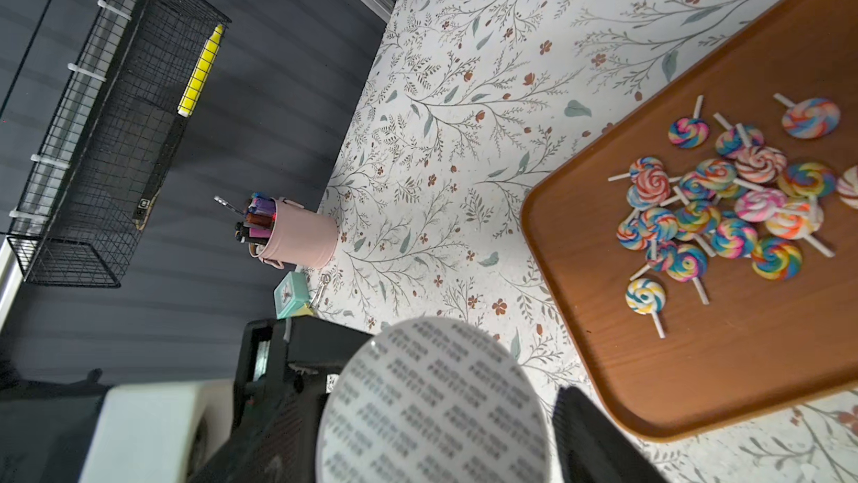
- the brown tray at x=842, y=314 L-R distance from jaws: Right 245 mm
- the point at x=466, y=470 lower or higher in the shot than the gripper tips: Lower
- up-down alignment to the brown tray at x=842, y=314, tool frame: Down 59 mm
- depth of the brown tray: 210 mm
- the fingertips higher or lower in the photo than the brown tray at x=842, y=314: Lower
